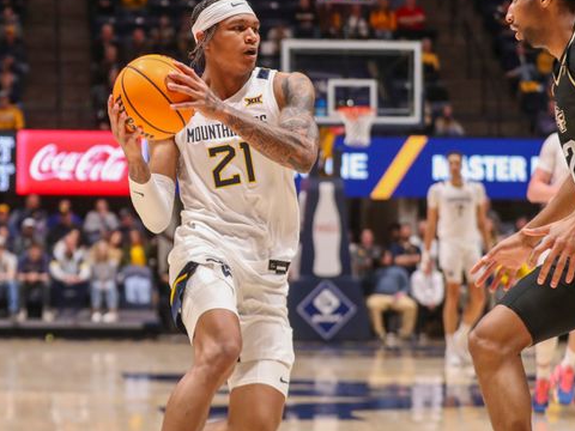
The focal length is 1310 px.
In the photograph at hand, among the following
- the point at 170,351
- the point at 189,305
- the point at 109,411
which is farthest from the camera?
the point at 170,351

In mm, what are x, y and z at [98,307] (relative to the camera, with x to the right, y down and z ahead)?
(-2380, 1156, 16487)

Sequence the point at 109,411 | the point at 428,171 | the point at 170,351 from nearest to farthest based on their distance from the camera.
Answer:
1. the point at 109,411
2. the point at 170,351
3. the point at 428,171

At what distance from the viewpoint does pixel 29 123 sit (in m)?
18.2

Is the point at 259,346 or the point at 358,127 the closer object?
the point at 259,346

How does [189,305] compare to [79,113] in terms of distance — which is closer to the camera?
[189,305]

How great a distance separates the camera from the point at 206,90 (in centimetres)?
441

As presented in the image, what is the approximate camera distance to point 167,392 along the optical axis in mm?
9977

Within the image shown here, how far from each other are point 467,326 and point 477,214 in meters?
1.14

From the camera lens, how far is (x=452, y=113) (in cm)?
1942

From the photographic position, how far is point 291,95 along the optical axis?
16.2 ft

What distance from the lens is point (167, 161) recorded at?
4971 mm

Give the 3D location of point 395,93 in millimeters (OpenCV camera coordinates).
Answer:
(1318, -1478, 15908)

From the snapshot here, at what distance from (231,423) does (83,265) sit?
12069 millimetres

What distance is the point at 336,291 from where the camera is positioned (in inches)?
609

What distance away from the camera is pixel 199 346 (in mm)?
4529

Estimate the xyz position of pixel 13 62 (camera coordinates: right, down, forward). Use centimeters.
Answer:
(-393, -219, 1877)

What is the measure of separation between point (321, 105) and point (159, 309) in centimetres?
351

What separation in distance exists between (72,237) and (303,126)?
39.8ft

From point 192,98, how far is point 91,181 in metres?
12.8

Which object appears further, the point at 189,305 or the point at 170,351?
the point at 170,351

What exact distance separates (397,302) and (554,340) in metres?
7.54

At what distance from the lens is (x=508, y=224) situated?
18436 millimetres
